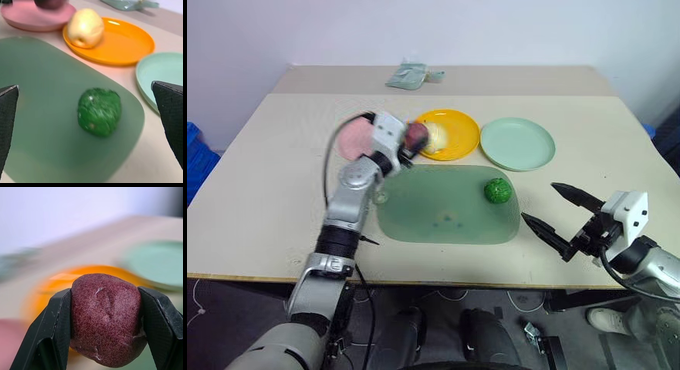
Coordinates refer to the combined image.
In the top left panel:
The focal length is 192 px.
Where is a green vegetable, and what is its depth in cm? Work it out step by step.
Position in the image: (99, 111)
Edge pixels: (95, 135), (102, 88)
Size in the image = sqrt((102 - 95)^2 + (135 - 88)^2) = 48 px
Actual size ≈ 5.6 cm
Depth = focal length * actual size / size in the image = 192 * 5.6 / 48 = 22.4 cm
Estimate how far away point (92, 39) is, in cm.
37.0
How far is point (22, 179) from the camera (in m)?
0.189
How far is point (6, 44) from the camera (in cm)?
38.1
